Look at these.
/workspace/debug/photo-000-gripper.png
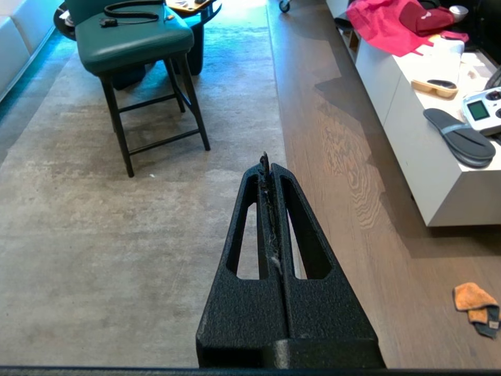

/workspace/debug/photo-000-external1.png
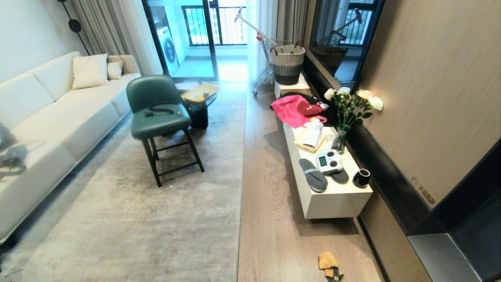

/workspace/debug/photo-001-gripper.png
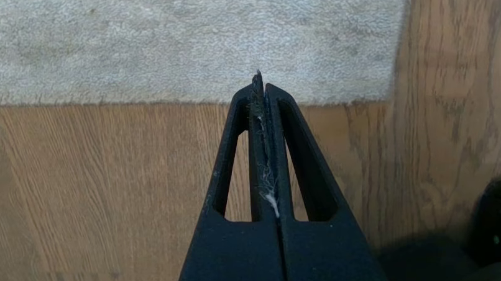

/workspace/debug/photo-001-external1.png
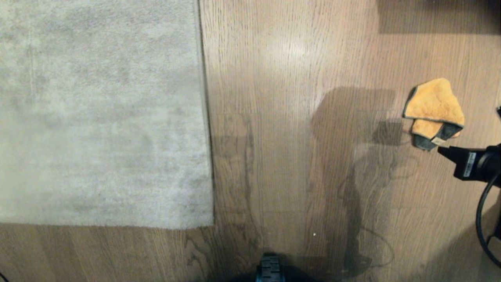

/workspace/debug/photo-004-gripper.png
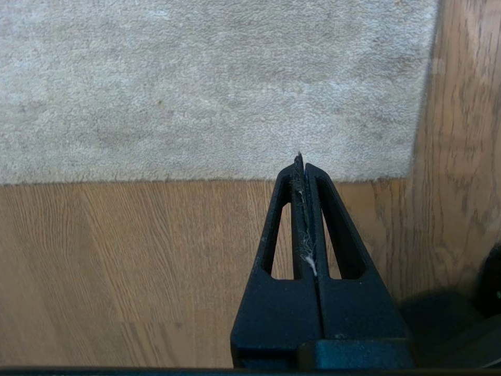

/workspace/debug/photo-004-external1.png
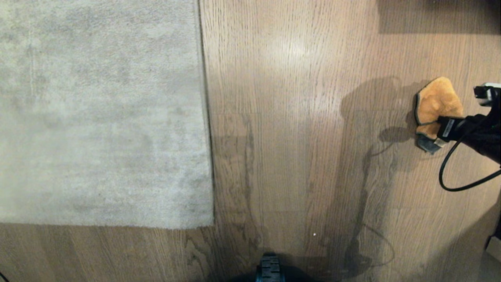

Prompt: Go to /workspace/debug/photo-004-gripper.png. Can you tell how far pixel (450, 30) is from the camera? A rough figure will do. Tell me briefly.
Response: Its depth is about 0.4 metres.

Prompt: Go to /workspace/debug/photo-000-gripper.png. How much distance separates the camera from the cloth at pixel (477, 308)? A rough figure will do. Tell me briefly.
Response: Around 1.1 metres.

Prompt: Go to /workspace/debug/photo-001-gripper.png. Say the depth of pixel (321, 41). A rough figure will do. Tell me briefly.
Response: Its depth is about 0.4 metres.

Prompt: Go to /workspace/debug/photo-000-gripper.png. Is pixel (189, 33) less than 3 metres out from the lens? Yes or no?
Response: yes

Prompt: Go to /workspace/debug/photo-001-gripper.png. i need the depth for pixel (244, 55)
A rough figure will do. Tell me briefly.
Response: Around 0.4 metres.

